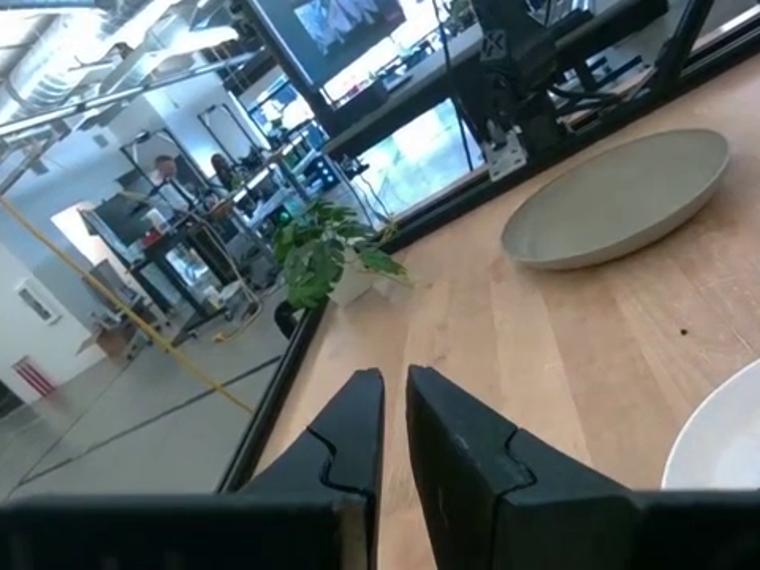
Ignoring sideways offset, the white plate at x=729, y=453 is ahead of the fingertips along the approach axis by 9cm.
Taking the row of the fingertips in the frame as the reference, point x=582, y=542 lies below it.
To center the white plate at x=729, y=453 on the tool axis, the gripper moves 16cm to the right and 9cm down.
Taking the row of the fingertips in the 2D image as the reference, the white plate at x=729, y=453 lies below it.
